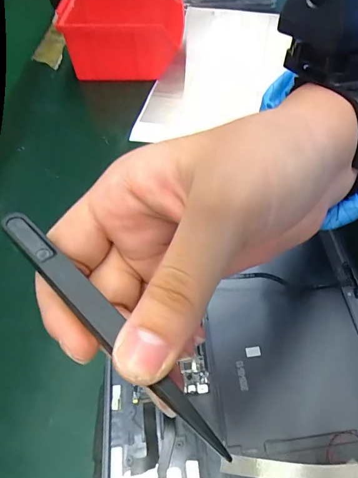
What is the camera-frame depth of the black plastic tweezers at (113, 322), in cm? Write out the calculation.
Opposite edges: (14, 212), (229, 462)
True size across the view ≈ 11.0 cm
Size in the image = sqrt((229 - 14)^2 + (462 - 212)^2) = 330 px
Focal length ≈ 360 px
Distance from the camera = focal length * true size / size in the image = 360 * 11.0 / 330 = 12.0 cm
